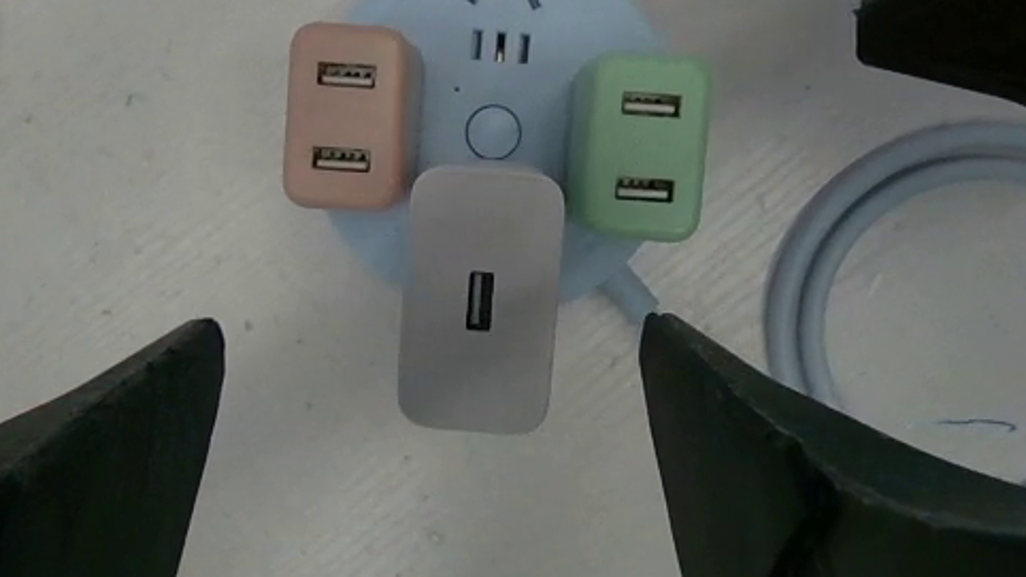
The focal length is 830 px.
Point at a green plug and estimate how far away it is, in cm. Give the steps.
Pixel: (643, 147)
Endpoints: (630, 240), (644, 53)
Span in pixels = √((644 - 630)² + (240 - 53)²) = 188 px
True span ≈ 4.0 cm
Depth = focal length · true span / span in pixels = 830 · 4.0 / 188 = 17.7 cm
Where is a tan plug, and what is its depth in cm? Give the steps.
Pixel: (350, 113)
Endpoints: (347, 207), (358, 27)
Span in pixels = √((358 - 347)² + (207 - 27)²) = 180 px
True span ≈ 3.8 cm
Depth = focal length · true span / span in pixels = 830 · 3.8 / 180 = 17.5 cm
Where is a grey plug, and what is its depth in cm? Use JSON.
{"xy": [480, 301], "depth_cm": 16.8}
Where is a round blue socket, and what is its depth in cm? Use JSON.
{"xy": [509, 24], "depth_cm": 24.6}
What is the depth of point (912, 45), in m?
0.151
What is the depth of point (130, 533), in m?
0.106
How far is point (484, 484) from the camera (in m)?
0.257
